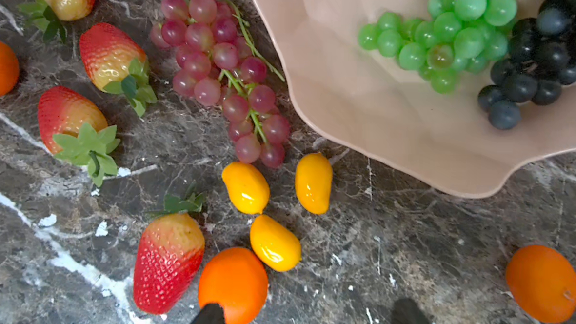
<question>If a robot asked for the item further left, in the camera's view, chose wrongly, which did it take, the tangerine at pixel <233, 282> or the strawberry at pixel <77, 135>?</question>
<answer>the tangerine</answer>
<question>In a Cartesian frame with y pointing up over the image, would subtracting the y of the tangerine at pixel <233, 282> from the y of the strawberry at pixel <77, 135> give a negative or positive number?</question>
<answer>positive</answer>
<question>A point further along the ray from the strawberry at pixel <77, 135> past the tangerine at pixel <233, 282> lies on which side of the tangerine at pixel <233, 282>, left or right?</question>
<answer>right</answer>
